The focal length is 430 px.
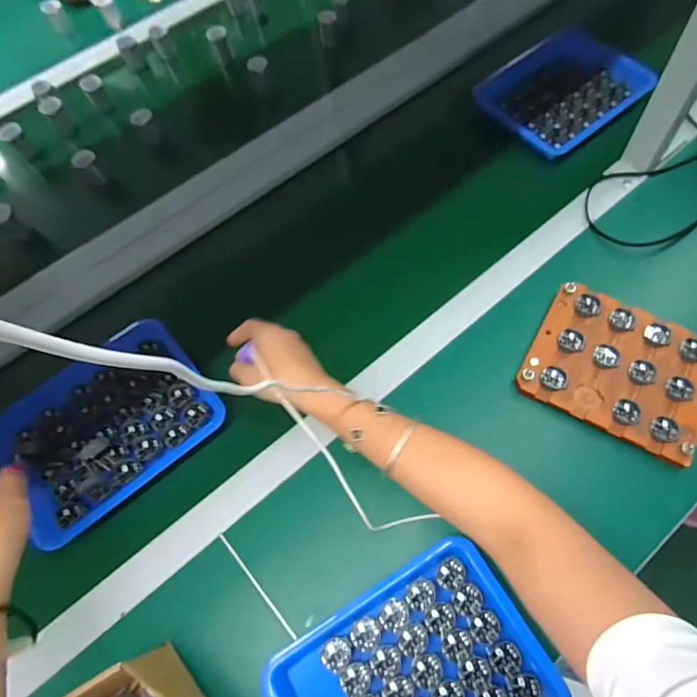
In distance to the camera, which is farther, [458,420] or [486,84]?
[486,84]

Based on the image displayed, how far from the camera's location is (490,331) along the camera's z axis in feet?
1.574

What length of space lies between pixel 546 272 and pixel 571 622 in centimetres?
39.4

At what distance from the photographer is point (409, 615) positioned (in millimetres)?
356

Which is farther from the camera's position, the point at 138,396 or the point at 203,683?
the point at 138,396

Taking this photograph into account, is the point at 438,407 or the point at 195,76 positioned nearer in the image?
the point at 438,407

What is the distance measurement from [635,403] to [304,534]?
0.370 m

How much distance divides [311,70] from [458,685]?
3.151 feet

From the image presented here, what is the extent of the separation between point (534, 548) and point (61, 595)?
432 millimetres

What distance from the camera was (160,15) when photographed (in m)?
0.838

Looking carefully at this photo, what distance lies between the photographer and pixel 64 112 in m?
0.769

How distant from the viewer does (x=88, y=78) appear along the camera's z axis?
0.754 meters

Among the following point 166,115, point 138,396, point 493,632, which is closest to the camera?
point 493,632

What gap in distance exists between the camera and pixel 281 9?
2.912 ft

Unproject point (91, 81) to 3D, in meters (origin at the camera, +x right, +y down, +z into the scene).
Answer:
(-0.361, -0.375, 0.754)

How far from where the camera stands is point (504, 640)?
33.3 centimetres

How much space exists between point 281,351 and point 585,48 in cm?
68.0

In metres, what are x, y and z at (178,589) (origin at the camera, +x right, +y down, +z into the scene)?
(-0.161, 0.237, 0.413)

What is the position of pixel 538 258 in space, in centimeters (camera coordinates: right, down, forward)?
(23.6, -10.4, 51.6)

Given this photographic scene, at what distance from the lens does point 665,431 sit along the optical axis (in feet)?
1.263

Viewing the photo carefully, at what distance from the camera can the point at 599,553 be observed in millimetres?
237

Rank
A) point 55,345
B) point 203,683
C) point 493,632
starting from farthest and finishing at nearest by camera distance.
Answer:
1. point 203,683
2. point 493,632
3. point 55,345

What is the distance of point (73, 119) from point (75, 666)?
0.751 m
